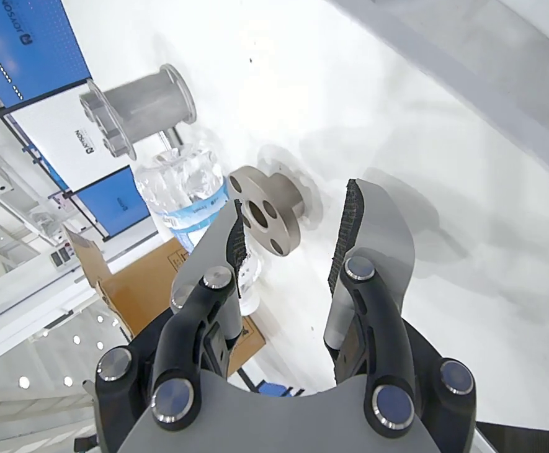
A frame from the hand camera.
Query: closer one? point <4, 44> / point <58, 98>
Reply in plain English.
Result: Pretty sure it's point <4, 44>.
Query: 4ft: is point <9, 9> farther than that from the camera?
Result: Yes.
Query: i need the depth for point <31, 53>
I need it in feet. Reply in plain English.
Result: It's roughly 7.7ft from the lens.
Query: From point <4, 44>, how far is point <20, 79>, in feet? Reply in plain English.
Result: That's roughly 1.0ft.
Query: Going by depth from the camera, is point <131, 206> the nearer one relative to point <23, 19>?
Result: No.
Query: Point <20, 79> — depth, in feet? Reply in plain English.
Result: I'd estimate 8.0ft.
